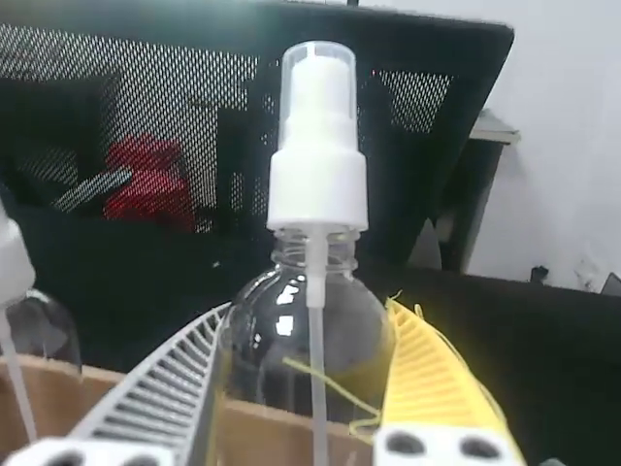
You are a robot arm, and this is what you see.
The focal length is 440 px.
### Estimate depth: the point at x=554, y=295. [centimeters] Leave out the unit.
40.3

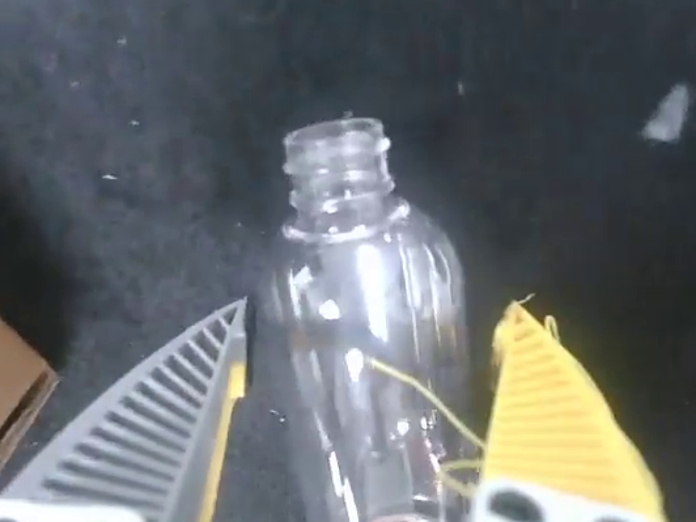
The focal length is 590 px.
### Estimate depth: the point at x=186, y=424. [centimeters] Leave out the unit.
9.4

